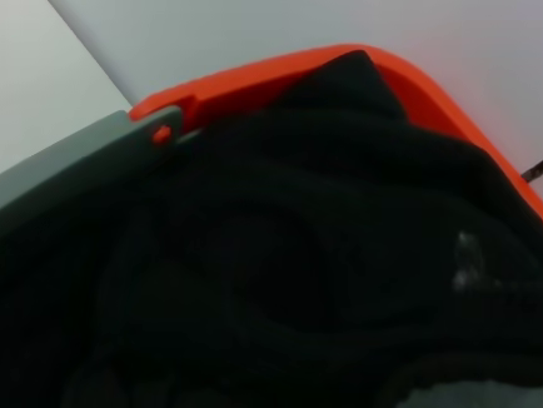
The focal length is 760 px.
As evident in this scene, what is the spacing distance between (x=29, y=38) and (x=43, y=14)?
0.029 metres

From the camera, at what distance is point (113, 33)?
0.584 m

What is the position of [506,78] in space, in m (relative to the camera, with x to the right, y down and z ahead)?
(0.148, -0.080, 0.495)

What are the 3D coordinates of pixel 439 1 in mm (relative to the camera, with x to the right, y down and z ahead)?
(106, -127, 491)

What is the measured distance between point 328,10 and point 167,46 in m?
0.128

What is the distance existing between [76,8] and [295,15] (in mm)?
184

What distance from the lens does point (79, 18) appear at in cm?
59.1

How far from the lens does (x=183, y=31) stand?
561 millimetres

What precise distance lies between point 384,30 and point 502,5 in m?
0.074

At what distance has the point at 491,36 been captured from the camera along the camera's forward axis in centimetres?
48.8

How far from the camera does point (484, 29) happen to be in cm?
48.8

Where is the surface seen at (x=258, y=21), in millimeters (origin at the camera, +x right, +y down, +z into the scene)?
(-9, -128, 538)

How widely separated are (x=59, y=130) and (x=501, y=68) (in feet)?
0.988

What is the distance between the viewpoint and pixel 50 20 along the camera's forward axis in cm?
58.3

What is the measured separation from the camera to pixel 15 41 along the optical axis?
1.829 ft

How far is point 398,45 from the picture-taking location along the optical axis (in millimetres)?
513

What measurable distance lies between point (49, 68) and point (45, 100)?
0.031 meters

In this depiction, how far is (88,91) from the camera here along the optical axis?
1.850 ft
